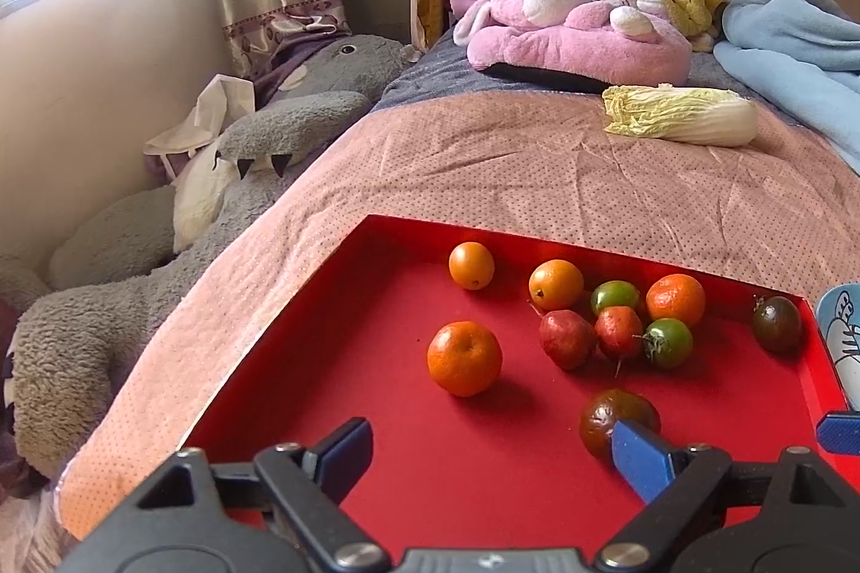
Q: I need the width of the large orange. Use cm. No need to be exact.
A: Approximately 4 centimeters.
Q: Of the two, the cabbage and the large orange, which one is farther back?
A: The cabbage.
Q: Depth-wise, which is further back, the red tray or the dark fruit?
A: The red tray.
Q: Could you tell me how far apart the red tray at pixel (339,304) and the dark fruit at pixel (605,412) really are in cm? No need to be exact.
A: Approximately 18 centimeters.
